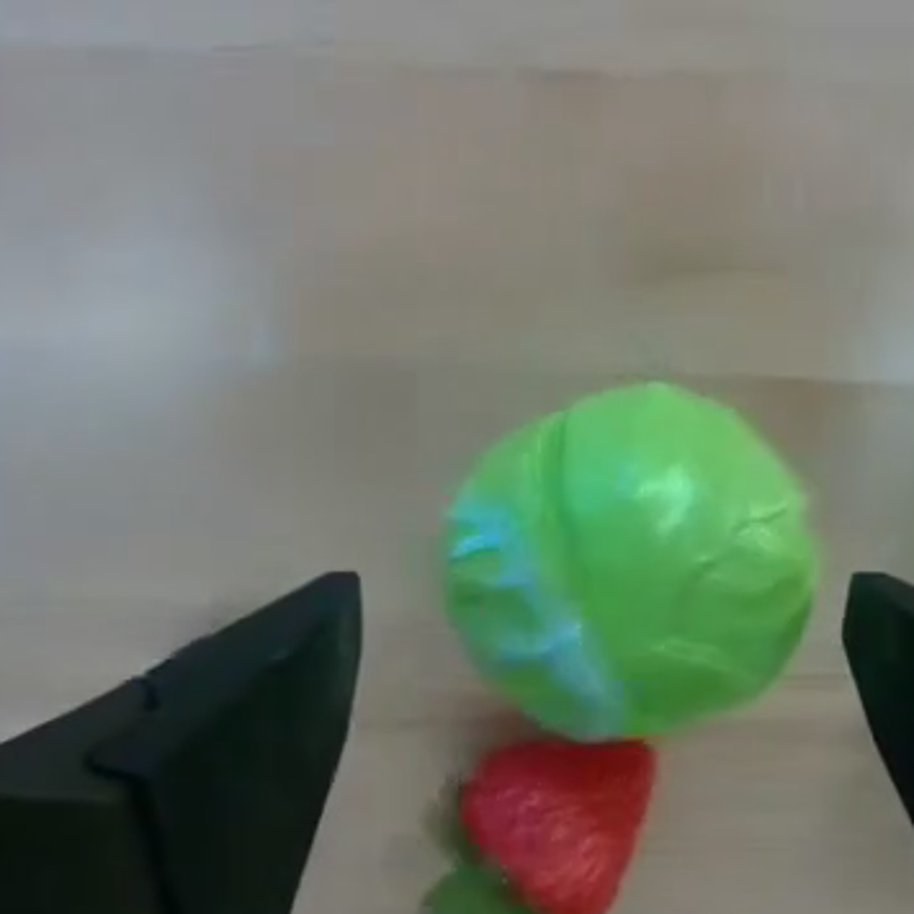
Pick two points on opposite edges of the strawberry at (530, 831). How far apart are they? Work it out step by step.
Actual size ≈ 2.9 cm
Edges: (463, 830), (636, 835)
Size in the image = √((636 − 463)² + (835 − 830)²) = 173 px
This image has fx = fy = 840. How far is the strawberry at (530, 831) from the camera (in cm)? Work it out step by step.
Distance = focal length × actual size / size in the image = 840 × 2.9 / 173 = 14.1 cm
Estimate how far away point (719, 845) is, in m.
0.167
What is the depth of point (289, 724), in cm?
8.1
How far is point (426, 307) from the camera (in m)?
0.130
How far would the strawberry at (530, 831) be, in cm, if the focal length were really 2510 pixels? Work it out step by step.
Distance = focal length × actual size / size in the image = 2510 × 2.9 / 173 = 42.1 cm
